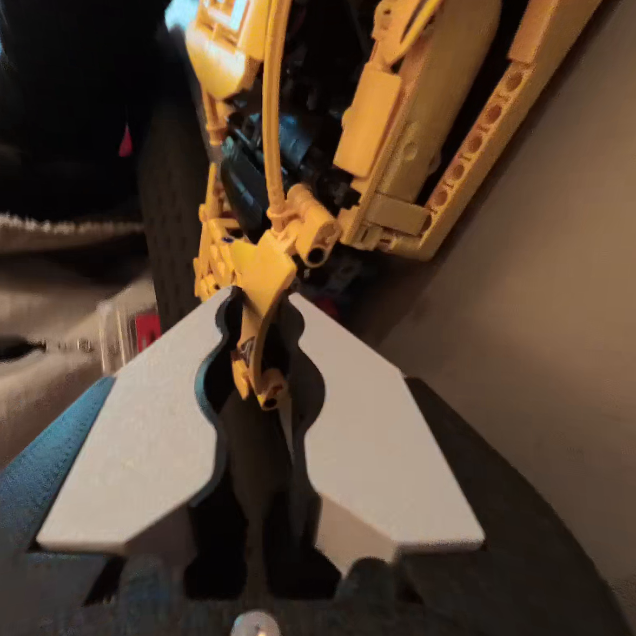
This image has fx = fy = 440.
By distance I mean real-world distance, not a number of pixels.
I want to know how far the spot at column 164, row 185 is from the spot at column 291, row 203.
They're about 233 millimeters apart.
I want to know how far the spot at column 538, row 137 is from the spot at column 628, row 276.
They're about 45 millimeters apart.
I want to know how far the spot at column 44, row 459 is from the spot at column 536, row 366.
They're about 120 millimeters apart.
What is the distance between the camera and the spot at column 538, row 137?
The depth is 130 millimeters.
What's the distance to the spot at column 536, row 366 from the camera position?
Looks like 125 millimeters.
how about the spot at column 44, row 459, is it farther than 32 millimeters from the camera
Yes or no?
Yes.
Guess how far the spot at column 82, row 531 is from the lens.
Maybe 59 millimeters.
